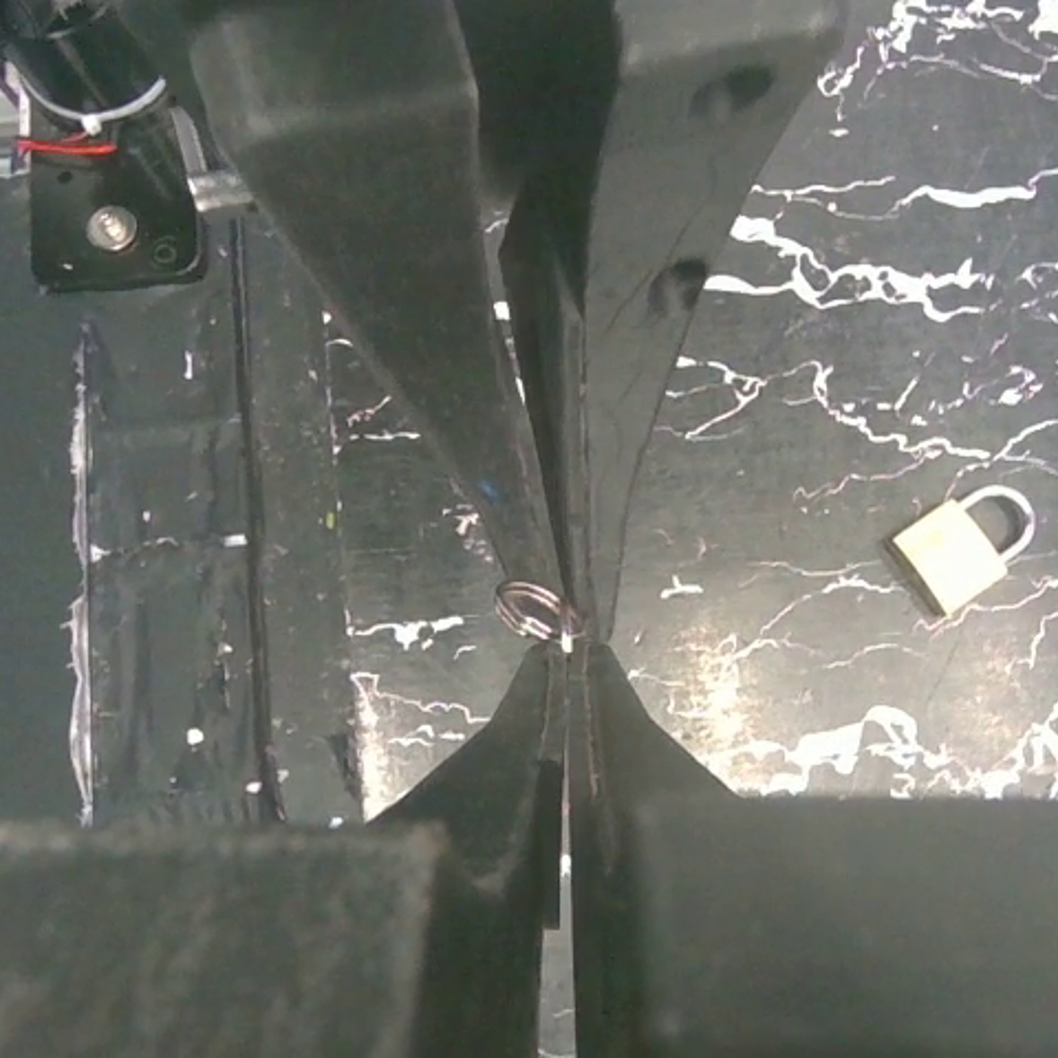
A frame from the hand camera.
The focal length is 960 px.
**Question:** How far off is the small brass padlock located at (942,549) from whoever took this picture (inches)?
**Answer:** Depth: 14.8 in.

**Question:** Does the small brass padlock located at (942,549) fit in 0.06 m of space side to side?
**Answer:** yep

